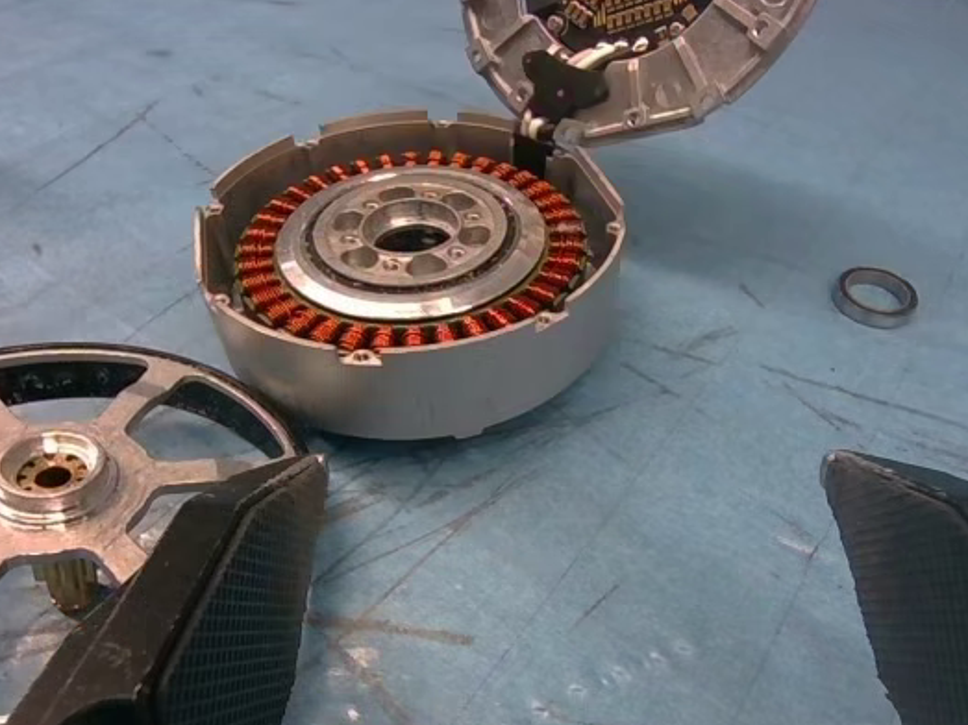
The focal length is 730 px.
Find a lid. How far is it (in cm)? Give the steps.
Pixel: (606, 47)
Edge pixels: (469, 49), (783, 49)
Apparent span = 783 - 469 = 314 px
Actual span: about 8.2 cm
Depth = focal length * actual span / apparent span = 730 * 8.2 / 314 = 19.1 cm
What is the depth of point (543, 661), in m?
0.14
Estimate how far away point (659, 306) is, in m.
0.21
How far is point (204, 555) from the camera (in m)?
0.07
